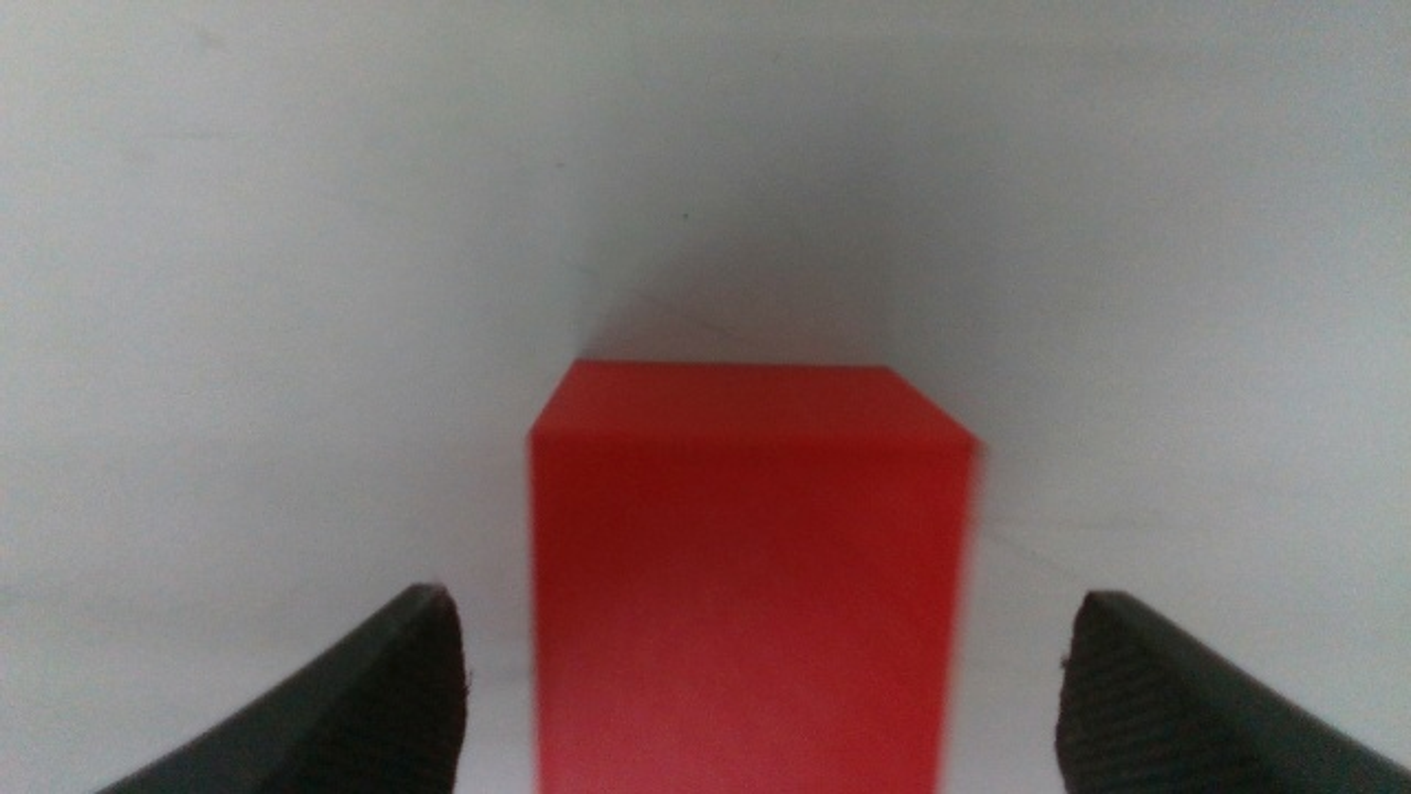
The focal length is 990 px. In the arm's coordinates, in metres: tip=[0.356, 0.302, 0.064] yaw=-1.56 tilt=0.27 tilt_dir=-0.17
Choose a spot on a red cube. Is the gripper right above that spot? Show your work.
Red cube: pixel (750, 561)
Going straight down, the gripper lands at: (752, 671)
Gap right in the image ≈ -0.001 m
Gap up in the image ≈ 0.016 m
Image right, in the arm's axes = (cos(yaw), sin(yaw)) = (cos(-1.56), sin(-1.56)) = (0.011, -1.000)
Image up, in the arm's axes = (-sin(yaw), cos(yaw)) = (1.000, 0.011)
Move = gap right × image right + gap up × image up = -0.001 × (0.011, -1.000) + 0.016 × (1.000, 0.011) = (0.016, 0.001) m
Goal = tip + move = (0.356, 0.302) + (0.016, 0.001) = (0.372, 0.303) m
Distance to move = √(0.016² + 0.001²) = 0.016 m
Lined up (within 0.02 m)? 0.016 < 0.02, so yes
